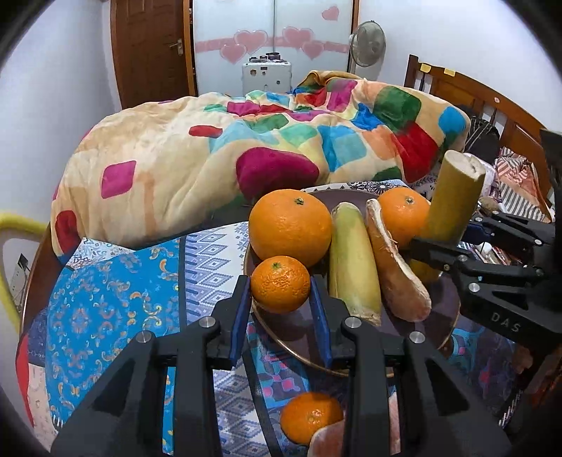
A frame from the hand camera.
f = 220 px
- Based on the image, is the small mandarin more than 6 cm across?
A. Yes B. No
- B.
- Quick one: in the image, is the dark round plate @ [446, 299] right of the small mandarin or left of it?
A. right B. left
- A.
